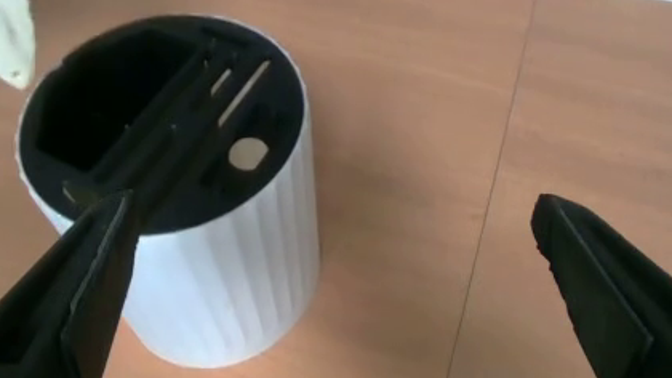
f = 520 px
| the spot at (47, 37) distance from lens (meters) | 0.62 |
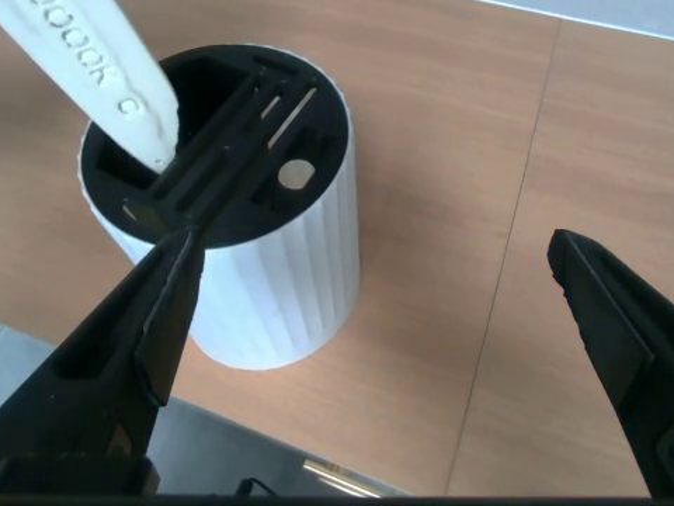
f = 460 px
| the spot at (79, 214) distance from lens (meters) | 0.49 |
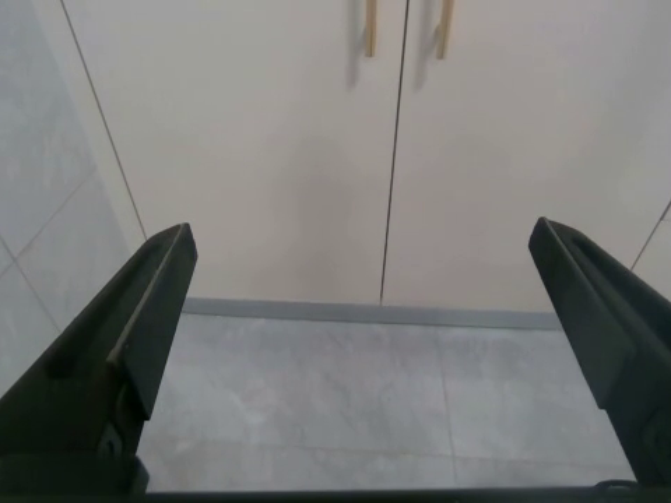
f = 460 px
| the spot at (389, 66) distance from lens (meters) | 0.57 |
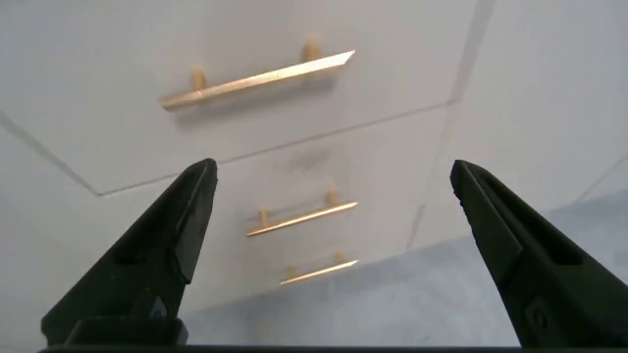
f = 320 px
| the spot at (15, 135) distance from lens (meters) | 0.24 |
